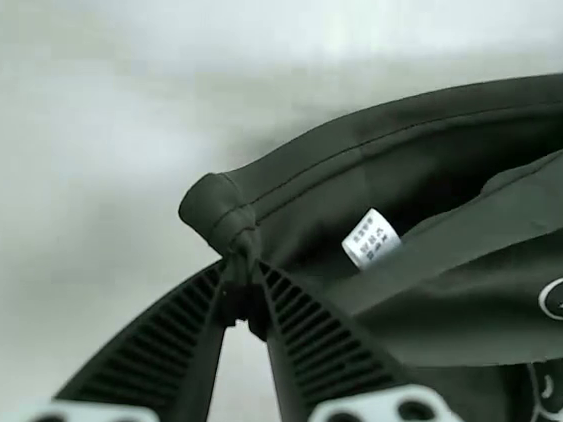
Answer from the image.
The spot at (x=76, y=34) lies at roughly 8.0in from the camera.
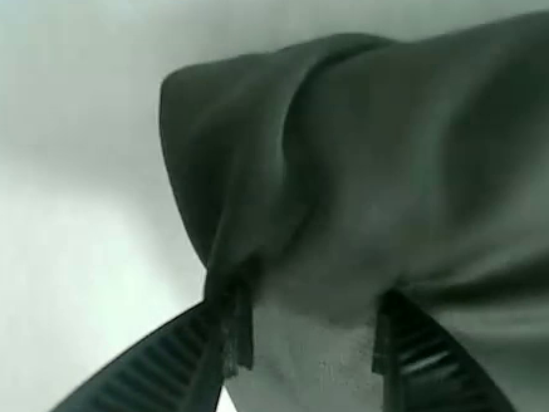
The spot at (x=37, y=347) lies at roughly 6.6in from the camera.
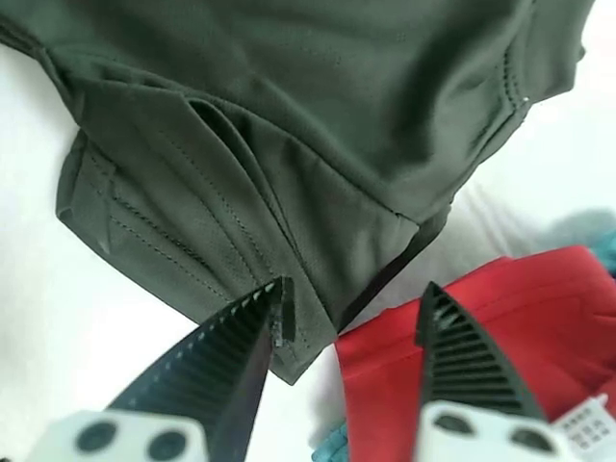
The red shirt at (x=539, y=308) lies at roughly 5.7in from the camera.
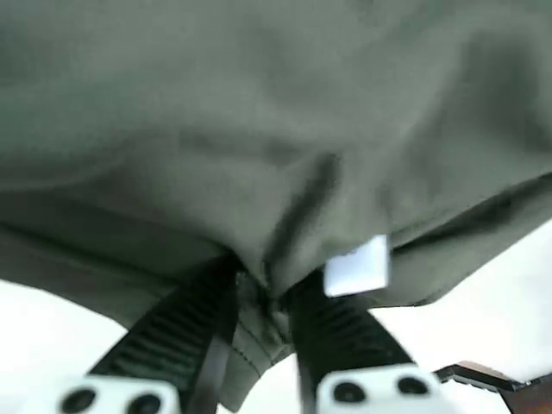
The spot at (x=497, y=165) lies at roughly 4.5in from the camera.
